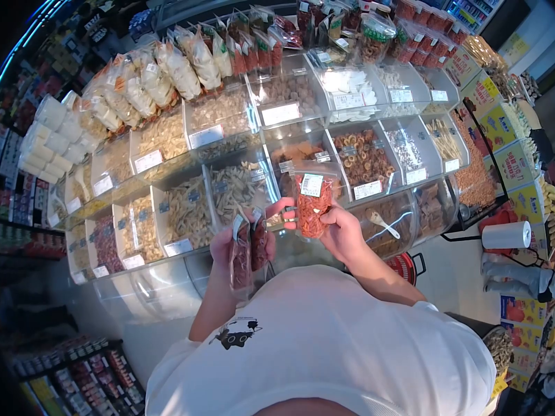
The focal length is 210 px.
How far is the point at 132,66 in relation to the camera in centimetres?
41.0

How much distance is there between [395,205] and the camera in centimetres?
85.3

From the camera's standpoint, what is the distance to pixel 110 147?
1.913ft

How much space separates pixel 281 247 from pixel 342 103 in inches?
25.74

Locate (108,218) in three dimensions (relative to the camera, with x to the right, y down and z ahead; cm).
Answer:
(-68.7, 3.8, 66.2)

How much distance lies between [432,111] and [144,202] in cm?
113.8

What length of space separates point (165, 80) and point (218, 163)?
31.2 centimetres

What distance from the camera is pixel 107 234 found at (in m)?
0.599

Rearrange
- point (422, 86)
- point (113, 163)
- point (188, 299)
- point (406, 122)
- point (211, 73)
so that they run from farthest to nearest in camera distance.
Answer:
point (188, 299) → point (406, 122) → point (113, 163) → point (422, 86) → point (211, 73)

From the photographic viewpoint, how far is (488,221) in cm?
138.5

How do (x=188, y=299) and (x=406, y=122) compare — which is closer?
(x=406, y=122)

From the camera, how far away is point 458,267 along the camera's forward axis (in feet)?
4.506

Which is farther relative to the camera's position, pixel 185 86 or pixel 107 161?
pixel 107 161

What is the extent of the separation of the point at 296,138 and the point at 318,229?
0.363m

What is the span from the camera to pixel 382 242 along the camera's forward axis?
0.872 metres

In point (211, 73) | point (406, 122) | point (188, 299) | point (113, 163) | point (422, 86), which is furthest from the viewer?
point (188, 299)

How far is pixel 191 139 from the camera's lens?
508 millimetres

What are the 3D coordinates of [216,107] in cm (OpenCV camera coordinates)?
(-19.5, -31.0, 59.4)

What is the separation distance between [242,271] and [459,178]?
1.160m

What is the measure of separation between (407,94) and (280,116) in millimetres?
428

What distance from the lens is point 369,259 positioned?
341mm

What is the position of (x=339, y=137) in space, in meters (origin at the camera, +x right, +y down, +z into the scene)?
(0.203, -0.236, 0.663)

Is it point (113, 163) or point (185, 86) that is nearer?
point (185, 86)
